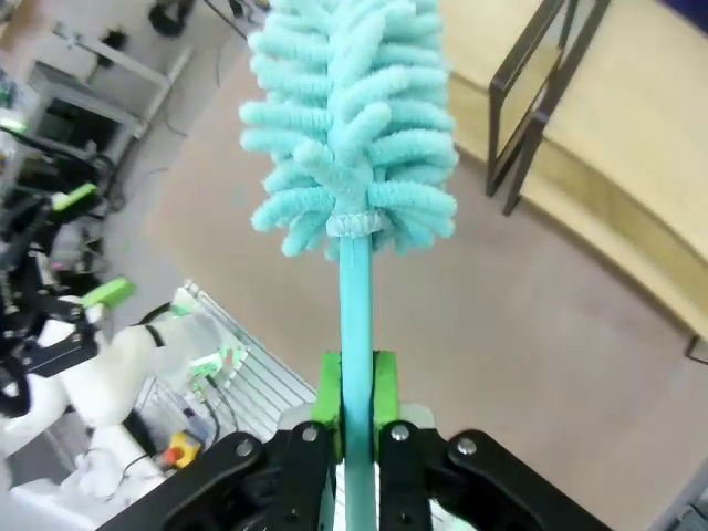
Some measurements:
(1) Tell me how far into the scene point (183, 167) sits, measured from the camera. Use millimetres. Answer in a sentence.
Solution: Relative to the camera, point (183, 167) sits at a depth of 777 millimeters.
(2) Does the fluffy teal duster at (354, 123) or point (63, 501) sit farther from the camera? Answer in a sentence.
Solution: Of the fluffy teal duster at (354, 123) and point (63, 501), the one farther from the camera is point (63, 501).
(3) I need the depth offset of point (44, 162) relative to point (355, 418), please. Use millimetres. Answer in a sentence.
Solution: Relative to point (355, 418), point (44, 162) is further back by 1674 millimeters.
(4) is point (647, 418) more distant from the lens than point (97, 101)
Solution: nope
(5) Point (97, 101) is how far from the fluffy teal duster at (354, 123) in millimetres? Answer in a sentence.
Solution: In the real scene, the fluffy teal duster at (354, 123) and point (97, 101) are separated by 2169 millimeters, point to point.
